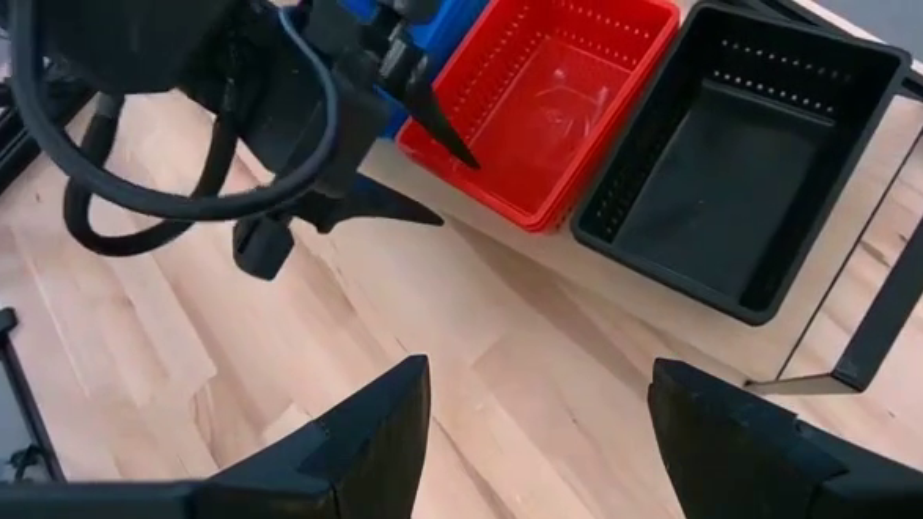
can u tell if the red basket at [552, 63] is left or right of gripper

right

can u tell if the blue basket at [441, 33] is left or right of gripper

left

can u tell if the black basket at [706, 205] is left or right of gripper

right

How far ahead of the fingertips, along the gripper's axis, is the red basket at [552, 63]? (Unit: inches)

12.5 in

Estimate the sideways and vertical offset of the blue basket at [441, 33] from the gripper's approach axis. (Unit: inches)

left: 2.0 in, up: 3.8 in

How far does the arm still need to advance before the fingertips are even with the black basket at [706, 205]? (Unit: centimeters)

22.3 cm

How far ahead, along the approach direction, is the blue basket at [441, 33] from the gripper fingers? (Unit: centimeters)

29.2 cm

